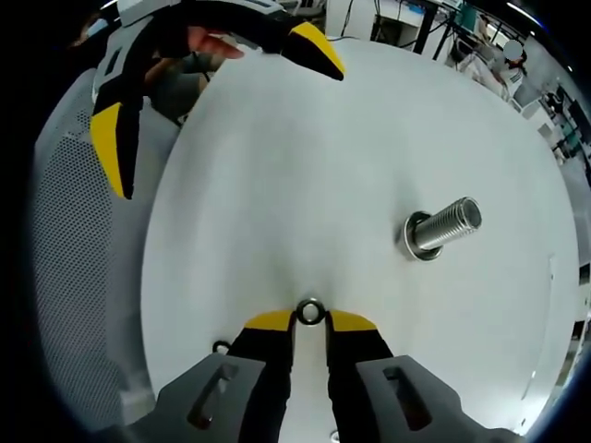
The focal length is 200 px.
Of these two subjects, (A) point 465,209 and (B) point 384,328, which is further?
(B) point 384,328

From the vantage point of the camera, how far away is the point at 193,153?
0.160 m

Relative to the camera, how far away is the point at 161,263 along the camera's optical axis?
130 mm

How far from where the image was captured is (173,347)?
11.0cm

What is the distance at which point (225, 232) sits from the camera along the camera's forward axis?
137 mm

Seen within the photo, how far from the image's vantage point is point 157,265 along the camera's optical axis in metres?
0.130

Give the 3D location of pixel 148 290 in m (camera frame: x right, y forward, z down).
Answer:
(-0.133, 0.124, 0.056)

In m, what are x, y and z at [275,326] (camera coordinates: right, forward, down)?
(-0.013, 0.083, 0.047)

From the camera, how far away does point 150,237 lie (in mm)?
137

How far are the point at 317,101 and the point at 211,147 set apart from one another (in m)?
0.116

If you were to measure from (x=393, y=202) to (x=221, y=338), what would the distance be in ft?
0.541

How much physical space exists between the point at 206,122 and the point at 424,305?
0.872 feet

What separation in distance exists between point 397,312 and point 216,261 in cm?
13.5

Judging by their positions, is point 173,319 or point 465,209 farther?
point 173,319

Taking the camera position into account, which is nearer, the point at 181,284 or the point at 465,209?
the point at 465,209

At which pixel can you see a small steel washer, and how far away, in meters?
[309,311], 0.120 meters

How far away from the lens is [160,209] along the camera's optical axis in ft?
0.473

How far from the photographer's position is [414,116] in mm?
171
